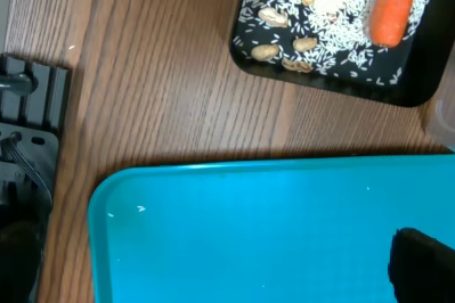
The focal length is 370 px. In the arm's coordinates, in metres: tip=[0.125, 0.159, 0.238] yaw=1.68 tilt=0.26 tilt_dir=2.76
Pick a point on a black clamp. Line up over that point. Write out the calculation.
Black clamp: pixel (22, 122)
Where the gripper would land: (181, 86)
Offset right in the image ≈ -0.133 m
Offset up in the image ≈ -0.027 m
Image right, in the arm's axes = (cos(yaw), sin(yaw)) = (cos(1.68), sin(1.68)) = (-0.109, 0.994)
Image up, in the arm's axes = (-sin(yaw), cos(yaw)) = (-0.994, -0.109)
Move = offset right * image right + offset up * image up = -0.133 * (-0.109, 0.994) + (-0.027) * (-0.994, -0.109) = (0.041, -0.129) m
Target = tip + move = (0.125, 0.159) + (0.041, -0.129) = (0.166, 0.030) m
Length of the move = sqrt(0.041^2 + (-0.129)^2) = 0.135 m
Lined up before moving (within 0.02 m)? 0.135 >= 0.02, so no
